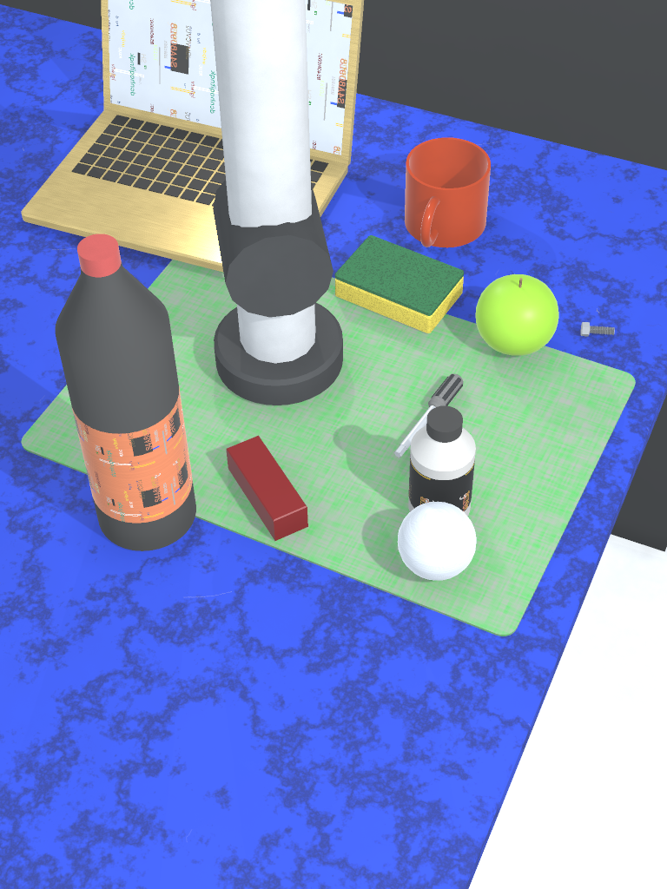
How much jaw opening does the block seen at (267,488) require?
0.04 meters

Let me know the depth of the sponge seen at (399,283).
1.41 meters

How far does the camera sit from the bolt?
1.40 meters

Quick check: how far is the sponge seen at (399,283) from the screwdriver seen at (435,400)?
0.15 meters

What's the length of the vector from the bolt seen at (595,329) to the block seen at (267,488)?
0.39 meters

